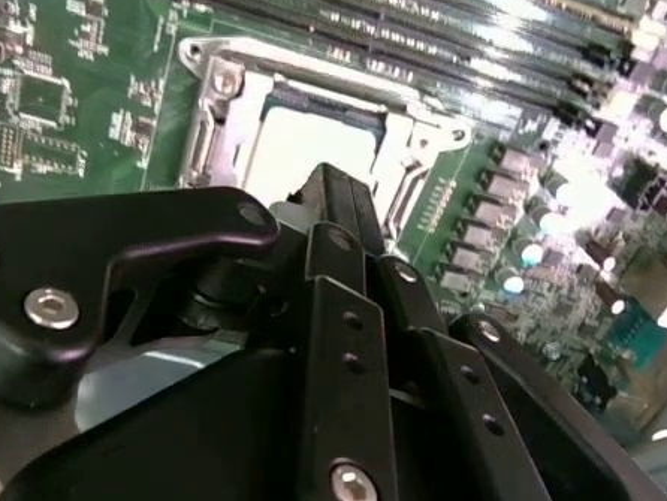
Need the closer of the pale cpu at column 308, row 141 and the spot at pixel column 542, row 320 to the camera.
The pale cpu at column 308, row 141.
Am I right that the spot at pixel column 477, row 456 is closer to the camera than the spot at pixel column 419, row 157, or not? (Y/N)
Y.
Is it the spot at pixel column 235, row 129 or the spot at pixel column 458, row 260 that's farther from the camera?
The spot at pixel column 458, row 260.
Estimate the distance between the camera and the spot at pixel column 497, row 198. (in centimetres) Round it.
22 cm.
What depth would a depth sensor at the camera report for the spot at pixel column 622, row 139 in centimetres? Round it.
22 cm.
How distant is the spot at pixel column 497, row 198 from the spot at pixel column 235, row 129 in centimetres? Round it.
10 cm.
